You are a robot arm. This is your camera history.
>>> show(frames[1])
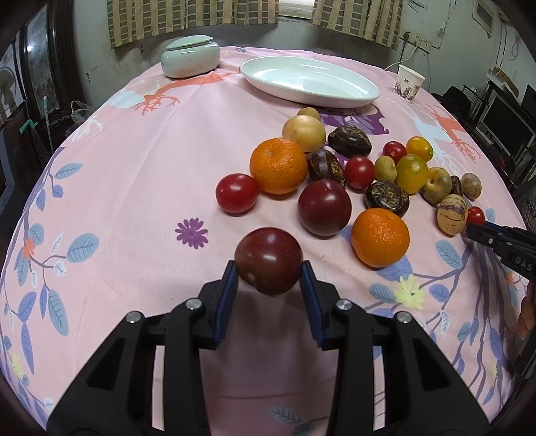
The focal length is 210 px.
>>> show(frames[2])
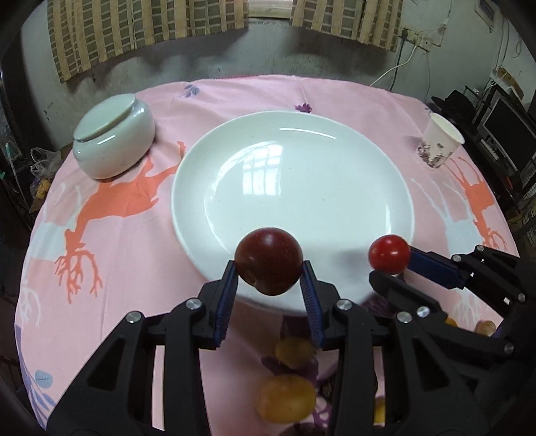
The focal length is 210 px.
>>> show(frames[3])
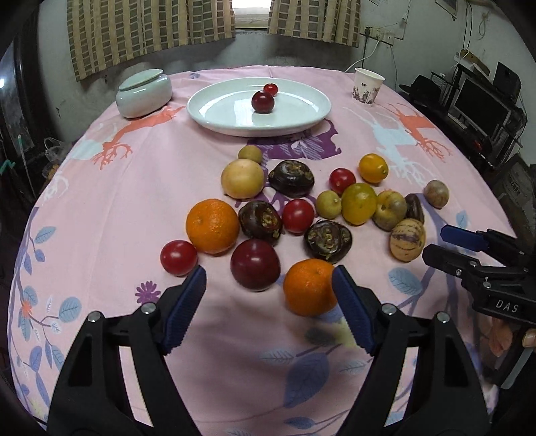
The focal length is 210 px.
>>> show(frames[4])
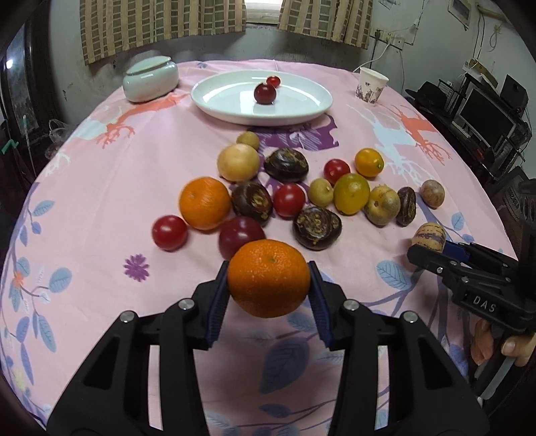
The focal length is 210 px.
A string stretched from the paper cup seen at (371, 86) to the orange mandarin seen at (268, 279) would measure 46.7 cm.
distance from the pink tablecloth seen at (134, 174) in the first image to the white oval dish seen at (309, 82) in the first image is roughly 34.1 cm
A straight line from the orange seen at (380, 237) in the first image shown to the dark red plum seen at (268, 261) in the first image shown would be 7.5 cm long.
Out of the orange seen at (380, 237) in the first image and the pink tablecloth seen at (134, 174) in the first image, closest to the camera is the orange.
